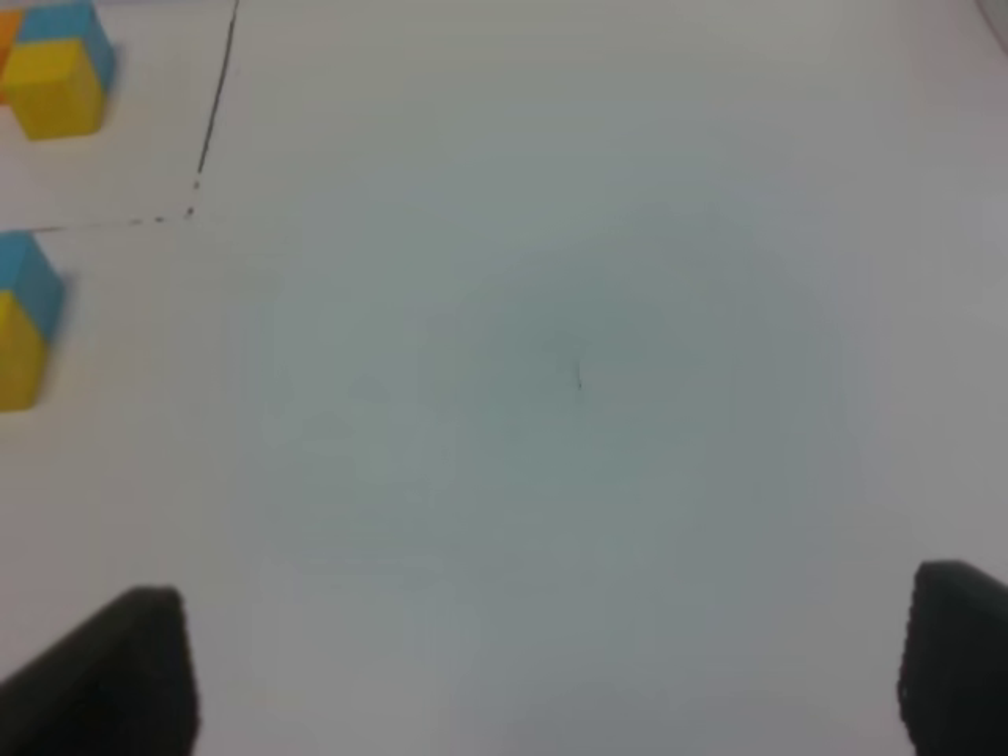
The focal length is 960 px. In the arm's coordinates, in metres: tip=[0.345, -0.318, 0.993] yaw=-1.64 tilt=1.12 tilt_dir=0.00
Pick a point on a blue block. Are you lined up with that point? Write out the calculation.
Blue block: pixel (33, 285)
Going straight down, the gripper lands: below the image
Offset right in the image: about -0.239 m
Offset up in the image: about 0.278 m
Image right, in the arm's axes = (cos(yaw), sin(yaw)) = (cos(-1.64), sin(-1.64)) = (-0.069, -0.998)
Image up, in the arm's axes = (-sin(yaw), cos(yaw)) = (0.998, -0.069)
Move = offset right * image right + offset up * image up = -0.239 * (-0.069, -0.998) + 0.278 * (0.998, -0.069) = (0.294, 0.219) m
Goal = tip + move = (0.345, -0.318) + (0.294, 0.219) = (0.639, -0.099) m
Distance to move = sqrt(0.294^2 + 0.219^2) = 0.367 m
Lined up (within 0.02 m)? 0.367 >= 0.02, so no
